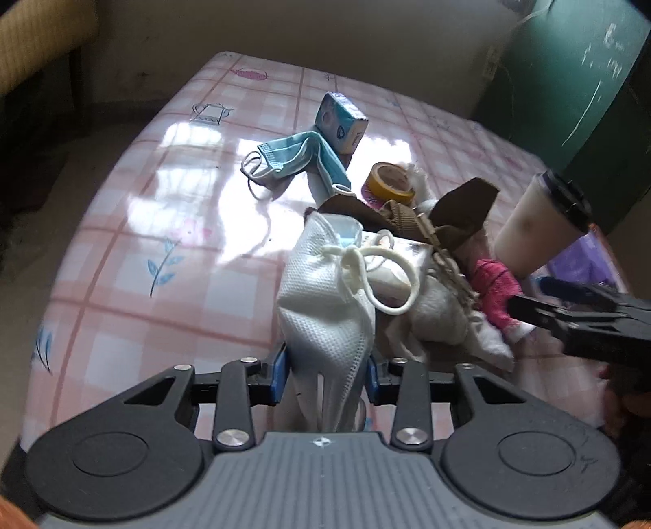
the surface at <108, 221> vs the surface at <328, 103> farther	The surface at <328, 103>
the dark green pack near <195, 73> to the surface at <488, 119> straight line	Dark green pack not found
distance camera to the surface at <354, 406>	12.2 centimeters
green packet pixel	No green packet in view
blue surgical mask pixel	<291, 157>
